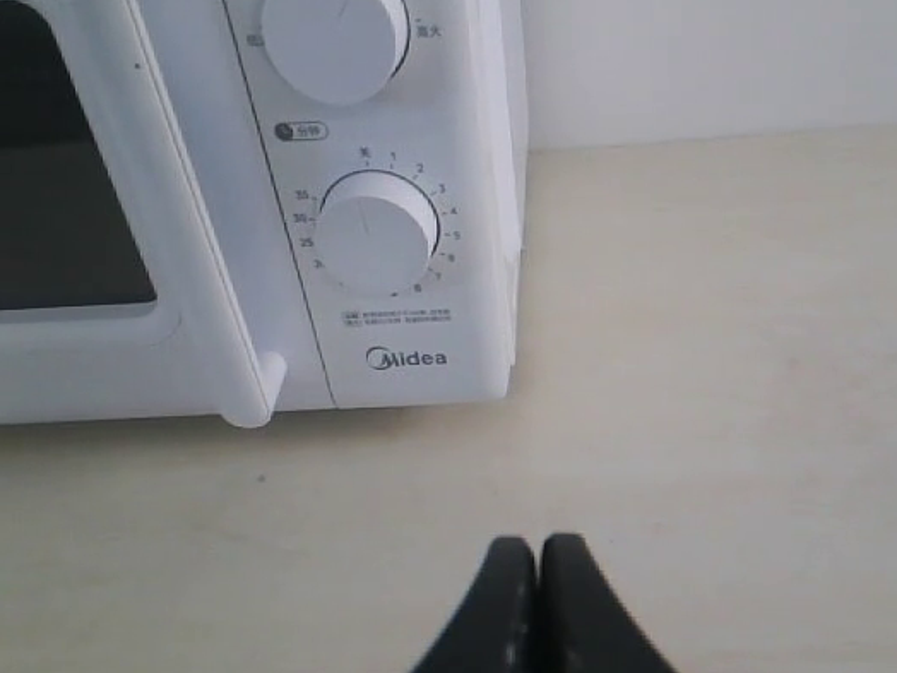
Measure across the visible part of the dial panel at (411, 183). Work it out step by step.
Physical span ≈ 8.4 cm
Opposite edges: (282, 212), (493, 165)
Span in the image = √((493 − 282)² + (212 − 165)²) = 216 px
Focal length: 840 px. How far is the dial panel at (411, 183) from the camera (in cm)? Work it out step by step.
Distance = focal length × physical span ÷ span in the image = 840 × 8.4 ÷ 216 = 32.7 cm
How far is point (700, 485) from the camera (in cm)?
36.4
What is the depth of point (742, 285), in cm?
49.0
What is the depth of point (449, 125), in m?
0.306
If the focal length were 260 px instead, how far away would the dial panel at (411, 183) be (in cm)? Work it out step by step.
Distance = focal length × physical span ÷ span in the image = 260 × 8.4 ÷ 216 = 10.1 cm
